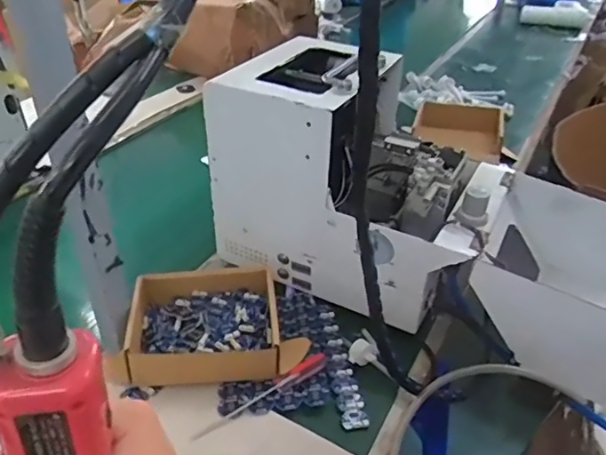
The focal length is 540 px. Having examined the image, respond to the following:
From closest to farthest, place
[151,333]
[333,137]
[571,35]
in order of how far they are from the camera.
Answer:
1. [333,137]
2. [151,333]
3. [571,35]

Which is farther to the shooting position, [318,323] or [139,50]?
[318,323]

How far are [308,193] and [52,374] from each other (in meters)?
0.447

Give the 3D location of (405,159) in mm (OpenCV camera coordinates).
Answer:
(122, -81, 638)

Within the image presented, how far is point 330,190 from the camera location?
610mm

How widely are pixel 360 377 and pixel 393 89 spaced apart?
14.45 inches

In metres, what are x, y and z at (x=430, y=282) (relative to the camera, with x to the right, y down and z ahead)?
(0.146, 0.063, 0.617)

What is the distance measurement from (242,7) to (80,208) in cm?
85.1

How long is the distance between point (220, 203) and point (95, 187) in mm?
208

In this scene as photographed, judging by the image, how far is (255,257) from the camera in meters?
0.727

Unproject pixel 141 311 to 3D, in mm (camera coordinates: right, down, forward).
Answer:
(-198, 103, 661)

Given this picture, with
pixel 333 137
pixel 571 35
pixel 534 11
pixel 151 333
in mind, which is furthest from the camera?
pixel 571 35

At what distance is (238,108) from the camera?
0.603 meters

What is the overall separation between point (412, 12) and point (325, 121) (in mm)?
2064

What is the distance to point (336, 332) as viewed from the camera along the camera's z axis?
657 mm

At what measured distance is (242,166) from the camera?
65.5cm

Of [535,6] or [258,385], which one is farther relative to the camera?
[535,6]

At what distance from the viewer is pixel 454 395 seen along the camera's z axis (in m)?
0.571

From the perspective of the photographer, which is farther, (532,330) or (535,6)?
(535,6)

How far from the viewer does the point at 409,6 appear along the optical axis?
2360 mm

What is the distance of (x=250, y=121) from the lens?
23.87 inches

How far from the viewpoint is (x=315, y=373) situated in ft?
1.991

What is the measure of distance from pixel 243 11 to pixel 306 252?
0.764m
